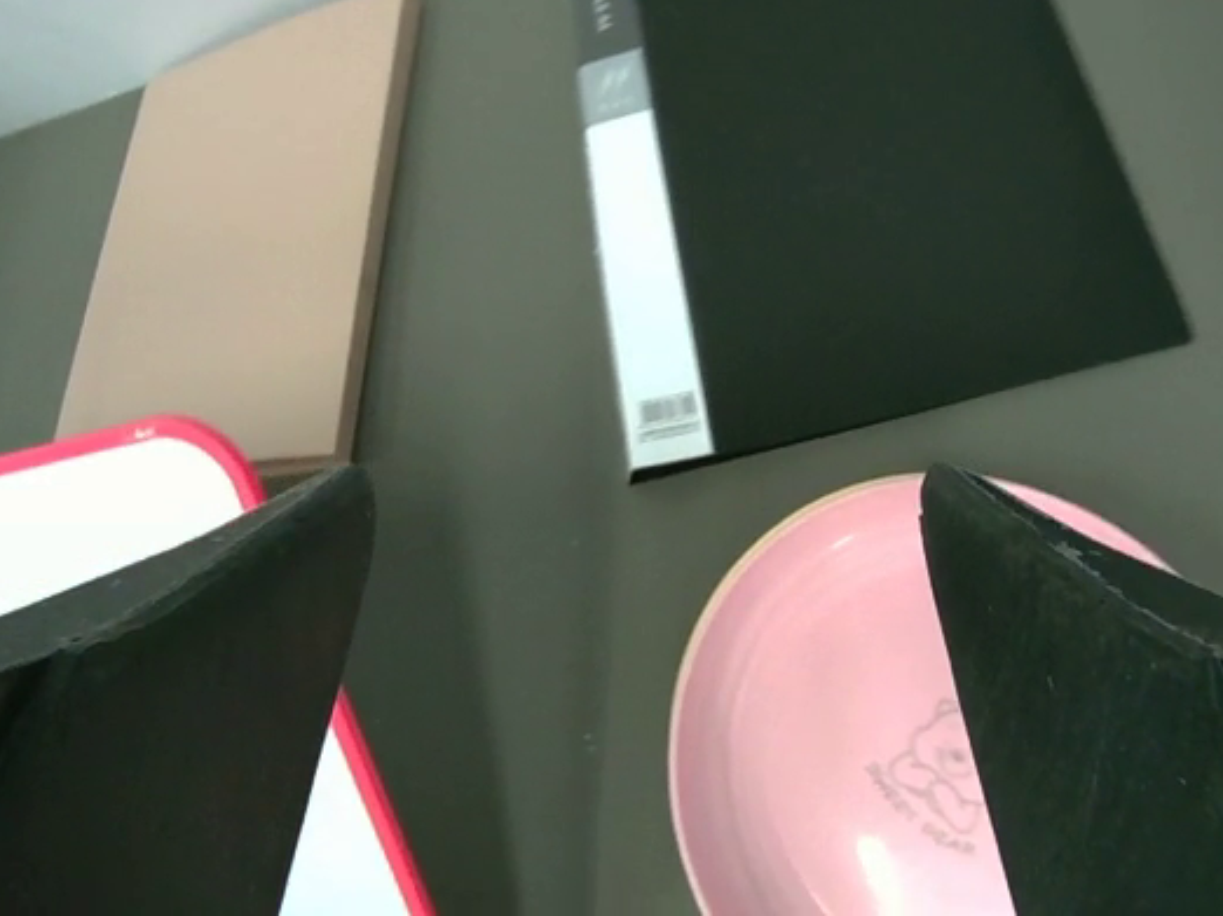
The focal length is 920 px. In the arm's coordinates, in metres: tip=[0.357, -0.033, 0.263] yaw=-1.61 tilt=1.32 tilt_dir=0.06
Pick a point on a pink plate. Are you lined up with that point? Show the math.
Pink plate: pixel (823, 781)
Where the gripper would land if lowered vertically: (866, 653)
Error right in the picture ≈ -0.020 m
Error up in the picture ≈ -0.045 m
Picture right, in the arm's axes = (cos(yaw), sin(yaw)) = (cos(-1.61), sin(-1.61)) = (-0.039, -0.999)
Picture up, in the arm's axes = (-sin(yaw), cos(yaw)) = (0.999, -0.039)
Move = error right × picture right + error up × picture up = -0.020 × (-0.039, -0.999) + (-0.045) × (0.999, -0.039) = (-0.044, 0.022) m
Goal = tip + move = (0.357, -0.033) + (-0.044, 0.022) = (0.313, -0.011) m
Length of the move = √((-0.044)² + 0.022²) = 0.049 m
Lined up (within 0.02 m)? 0.049 ≥ 0.02, so no
